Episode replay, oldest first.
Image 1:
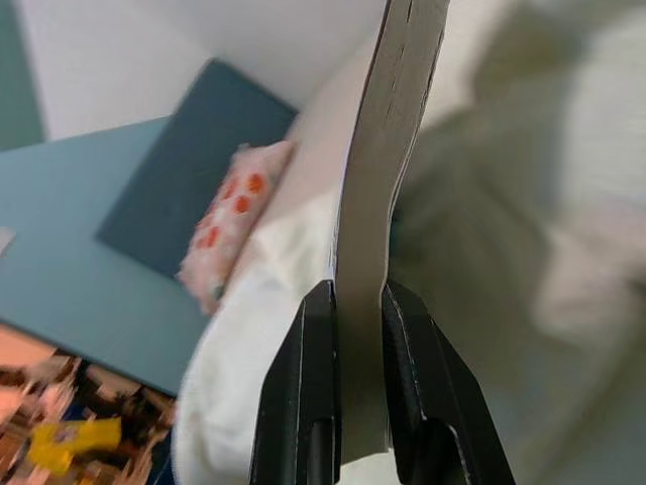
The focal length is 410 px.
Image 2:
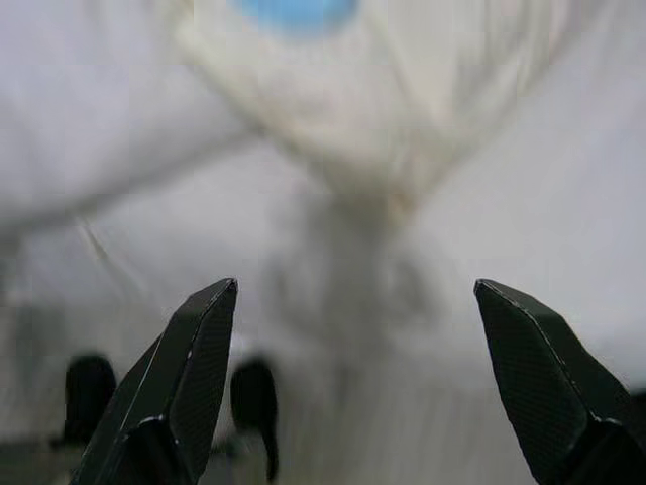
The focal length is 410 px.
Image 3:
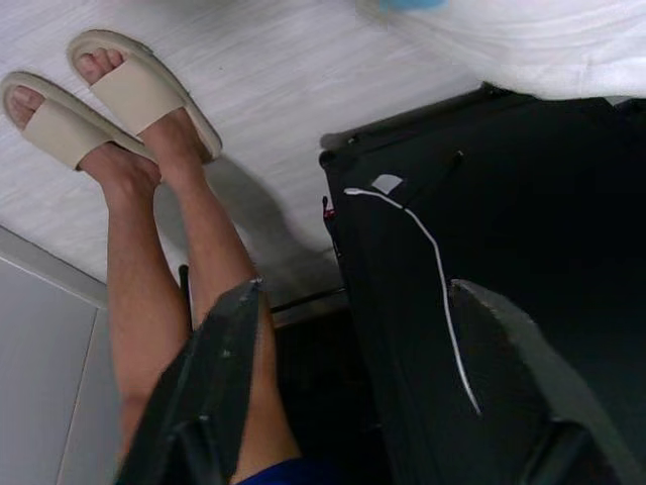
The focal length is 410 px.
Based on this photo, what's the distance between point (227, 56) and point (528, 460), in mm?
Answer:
688 mm.
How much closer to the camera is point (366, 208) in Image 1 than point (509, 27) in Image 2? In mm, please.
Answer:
112 mm.
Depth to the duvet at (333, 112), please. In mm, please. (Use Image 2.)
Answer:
206 mm.
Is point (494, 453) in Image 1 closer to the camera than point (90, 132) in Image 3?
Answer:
Yes.
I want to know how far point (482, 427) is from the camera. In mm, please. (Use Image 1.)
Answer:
65 mm.
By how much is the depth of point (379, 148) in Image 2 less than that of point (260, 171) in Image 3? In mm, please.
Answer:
618 mm.
